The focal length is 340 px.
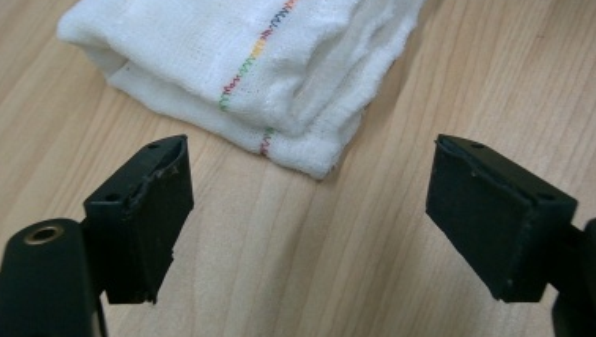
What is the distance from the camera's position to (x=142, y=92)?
6.73 inches

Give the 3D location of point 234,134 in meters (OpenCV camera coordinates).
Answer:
(-0.029, -0.015, 0.152)

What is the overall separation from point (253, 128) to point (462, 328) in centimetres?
10.8

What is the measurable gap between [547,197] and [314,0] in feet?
0.363

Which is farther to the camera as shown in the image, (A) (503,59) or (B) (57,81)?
(B) (57,81)

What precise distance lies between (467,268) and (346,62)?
0.090 m

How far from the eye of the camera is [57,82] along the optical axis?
7.50 inches

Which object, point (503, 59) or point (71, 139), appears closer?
point (503, 59)

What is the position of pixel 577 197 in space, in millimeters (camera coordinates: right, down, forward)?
(98, 10, 122)

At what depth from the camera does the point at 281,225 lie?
0.456ft

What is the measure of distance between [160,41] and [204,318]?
12.2 cm

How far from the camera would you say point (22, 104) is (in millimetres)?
191

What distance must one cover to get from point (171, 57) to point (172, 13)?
23 millimetres

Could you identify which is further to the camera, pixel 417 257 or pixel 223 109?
pixel 223 109

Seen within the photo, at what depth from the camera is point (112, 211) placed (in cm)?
6.5

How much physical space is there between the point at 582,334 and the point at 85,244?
0.097 m

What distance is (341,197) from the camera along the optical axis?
0.138 meters

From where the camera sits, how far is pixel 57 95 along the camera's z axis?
7.37 inches

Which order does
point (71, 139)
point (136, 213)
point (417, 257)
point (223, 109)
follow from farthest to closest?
point (71, 139) → point (223, 109) → point (417, 257) → point (136, 213)

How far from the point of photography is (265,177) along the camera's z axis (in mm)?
147

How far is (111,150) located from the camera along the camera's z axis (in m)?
0.168

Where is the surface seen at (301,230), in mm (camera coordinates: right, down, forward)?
(1, 25, 137)

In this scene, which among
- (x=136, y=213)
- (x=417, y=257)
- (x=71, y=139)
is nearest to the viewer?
(x=136, y=213)
